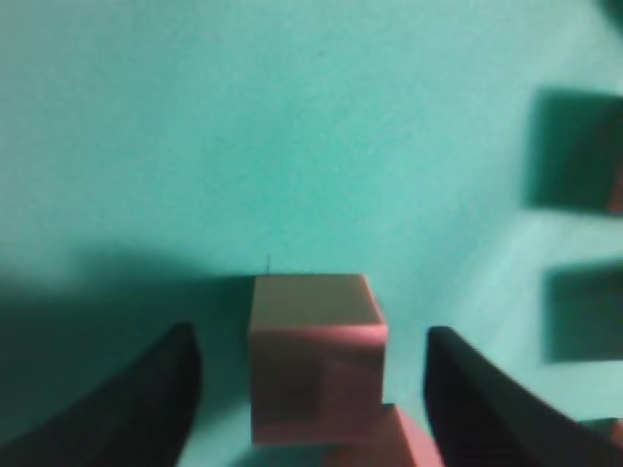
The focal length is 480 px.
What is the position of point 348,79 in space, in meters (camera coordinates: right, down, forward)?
(0.009, -0.039, 0.121)

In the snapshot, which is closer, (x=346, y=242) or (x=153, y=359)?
(x=153, y=359)

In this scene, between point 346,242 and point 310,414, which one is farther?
point 346,242

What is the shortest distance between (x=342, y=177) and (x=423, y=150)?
2.3 centimetres

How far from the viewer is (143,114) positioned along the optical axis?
0.12 meters

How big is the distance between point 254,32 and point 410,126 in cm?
4.6

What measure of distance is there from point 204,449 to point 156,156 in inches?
3.62

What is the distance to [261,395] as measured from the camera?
0.11m

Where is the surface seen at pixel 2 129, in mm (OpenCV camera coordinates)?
(-79, -27, 123)

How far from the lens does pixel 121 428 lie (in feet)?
0.25

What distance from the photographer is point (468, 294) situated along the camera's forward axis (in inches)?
5.53

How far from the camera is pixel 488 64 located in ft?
0.40

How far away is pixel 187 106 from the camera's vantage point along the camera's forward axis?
12.2cm

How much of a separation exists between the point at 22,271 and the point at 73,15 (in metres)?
0.07

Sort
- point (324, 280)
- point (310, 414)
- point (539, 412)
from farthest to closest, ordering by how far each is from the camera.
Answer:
point (324, 280)
point (310, 414)
point (539, 412)

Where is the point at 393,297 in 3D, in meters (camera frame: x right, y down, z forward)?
(0.024, 0.019, 0.140)

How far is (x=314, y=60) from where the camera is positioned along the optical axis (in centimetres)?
11.9

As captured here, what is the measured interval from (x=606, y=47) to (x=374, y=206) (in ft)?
0.23

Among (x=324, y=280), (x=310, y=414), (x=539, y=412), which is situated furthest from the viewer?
(x=324, y=280)

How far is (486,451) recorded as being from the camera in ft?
0.28

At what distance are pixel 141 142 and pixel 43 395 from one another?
81 mm

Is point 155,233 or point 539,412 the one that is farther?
point 155,233

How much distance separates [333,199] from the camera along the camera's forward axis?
0.13 meters
